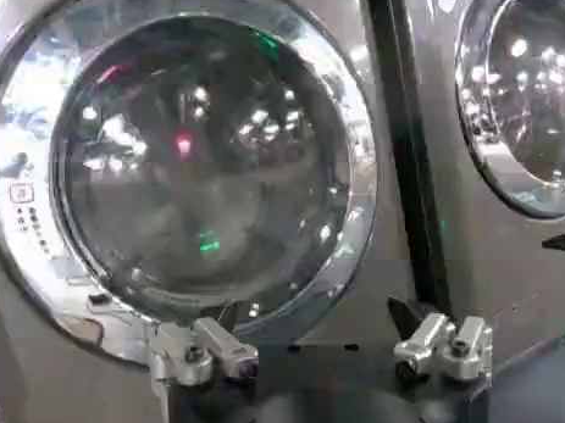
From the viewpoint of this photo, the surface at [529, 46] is 35.9 inches away.
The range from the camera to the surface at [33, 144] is 19.7 inches.
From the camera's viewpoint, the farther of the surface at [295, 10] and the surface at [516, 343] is the surface at [516, 343].
